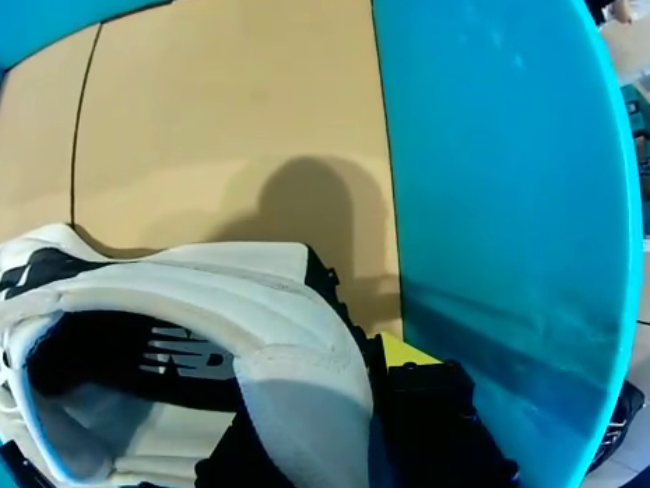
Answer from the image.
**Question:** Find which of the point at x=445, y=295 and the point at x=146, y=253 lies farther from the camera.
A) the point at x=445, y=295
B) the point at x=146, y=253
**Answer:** B

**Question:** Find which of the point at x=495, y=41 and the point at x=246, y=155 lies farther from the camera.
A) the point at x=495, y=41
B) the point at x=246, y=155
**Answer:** B

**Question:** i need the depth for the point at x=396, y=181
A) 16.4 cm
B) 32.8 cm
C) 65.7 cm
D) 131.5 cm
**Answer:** A

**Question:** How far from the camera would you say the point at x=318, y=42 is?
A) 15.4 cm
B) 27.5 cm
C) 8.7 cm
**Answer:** A

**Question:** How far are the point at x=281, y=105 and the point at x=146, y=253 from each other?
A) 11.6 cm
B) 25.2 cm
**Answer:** A

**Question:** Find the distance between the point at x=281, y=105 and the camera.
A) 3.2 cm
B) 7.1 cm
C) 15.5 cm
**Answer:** C

